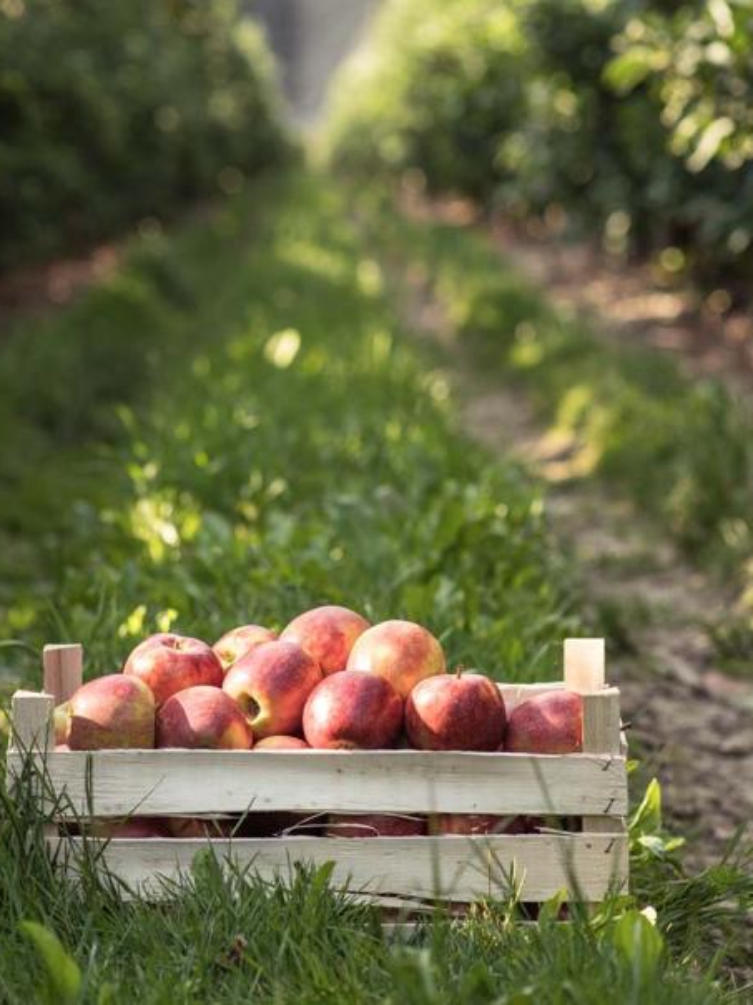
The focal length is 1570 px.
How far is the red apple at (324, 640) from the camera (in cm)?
323.4
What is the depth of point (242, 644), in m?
3.314
